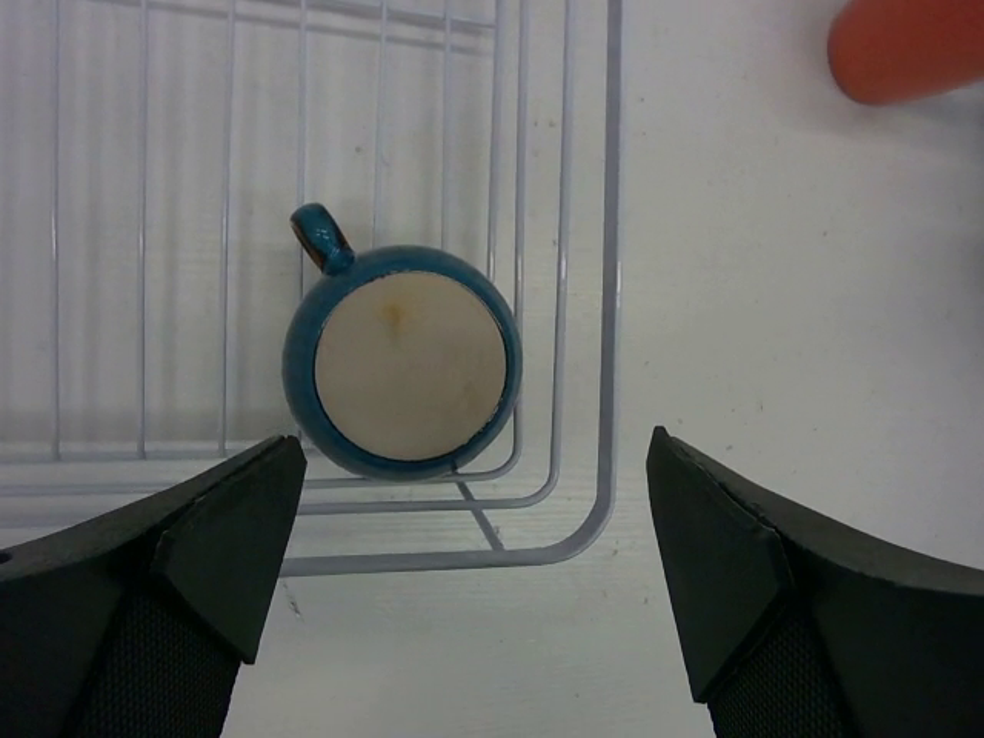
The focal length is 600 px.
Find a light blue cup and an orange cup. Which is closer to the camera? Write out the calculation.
Light blue cup: at (402, 414), depth ~ 19.3 cm
Orange cup: at (894, 49), depth ~ 29.4 cm
Depths: 19.3 < 29.4
Closer to the camera: light blue cup
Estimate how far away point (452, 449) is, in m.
0.198
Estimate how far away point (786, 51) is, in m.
0.327
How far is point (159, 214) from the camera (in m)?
0.251
